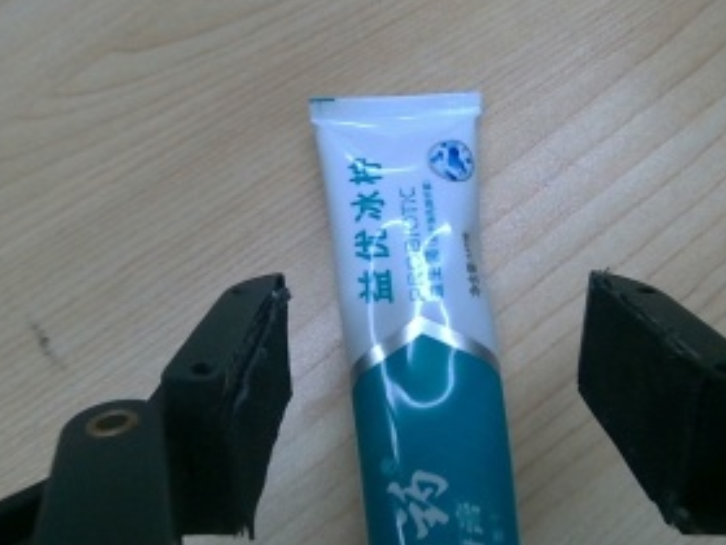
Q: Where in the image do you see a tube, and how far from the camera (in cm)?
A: column 416, row 294, 13 cm
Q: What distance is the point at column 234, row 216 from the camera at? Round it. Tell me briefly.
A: 16 cm or so.
